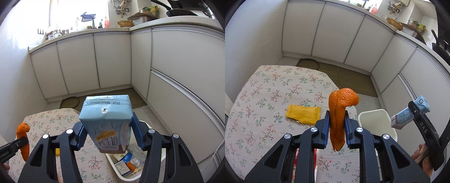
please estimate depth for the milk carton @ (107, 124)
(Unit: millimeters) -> 82
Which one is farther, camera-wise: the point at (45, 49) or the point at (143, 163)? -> point at (45, 49)
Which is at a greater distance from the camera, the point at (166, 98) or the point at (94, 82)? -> point at (94, 82)
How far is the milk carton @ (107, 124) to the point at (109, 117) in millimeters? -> 8
